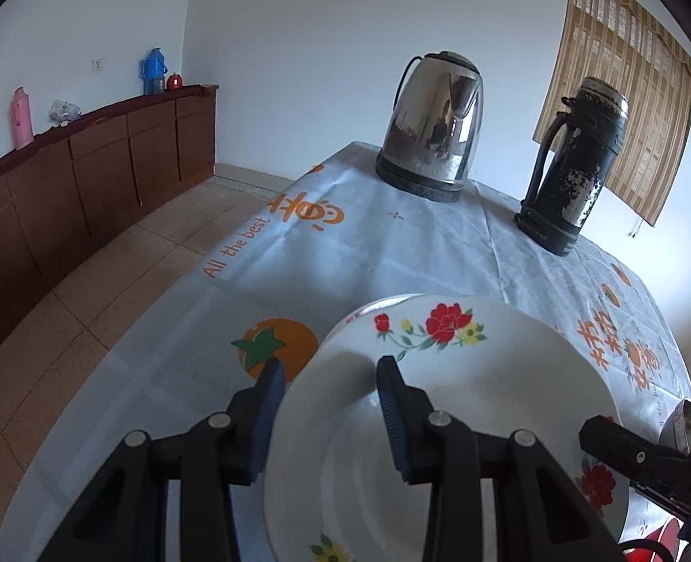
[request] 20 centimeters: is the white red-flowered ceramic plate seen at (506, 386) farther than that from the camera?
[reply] no
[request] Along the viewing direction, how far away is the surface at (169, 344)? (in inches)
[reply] approximately 6.7 inches
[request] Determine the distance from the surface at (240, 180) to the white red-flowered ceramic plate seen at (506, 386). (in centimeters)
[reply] approximately 237.7 centimeters
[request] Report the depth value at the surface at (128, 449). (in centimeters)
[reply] approximately 5.4 centimeters
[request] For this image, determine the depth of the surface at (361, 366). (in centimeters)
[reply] approximately 12.8 centimeters
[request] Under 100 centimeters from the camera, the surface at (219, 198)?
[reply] no
